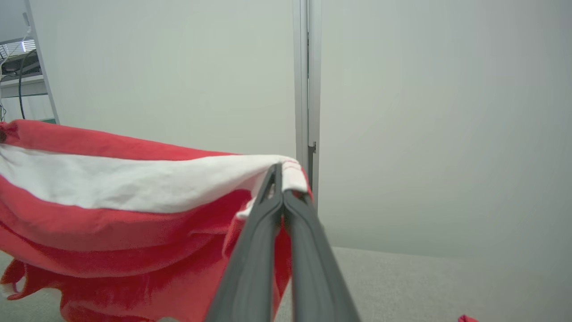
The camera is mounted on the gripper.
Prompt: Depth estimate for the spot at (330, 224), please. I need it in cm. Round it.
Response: 70 centimetres

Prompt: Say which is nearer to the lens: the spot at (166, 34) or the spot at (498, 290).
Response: the spot at (498, 290)

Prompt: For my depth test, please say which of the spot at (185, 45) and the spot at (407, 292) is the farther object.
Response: the spot at (185, 45)

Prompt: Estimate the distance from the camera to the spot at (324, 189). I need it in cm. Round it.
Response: 67 centimetres

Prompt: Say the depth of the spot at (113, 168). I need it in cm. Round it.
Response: 14 centimetres

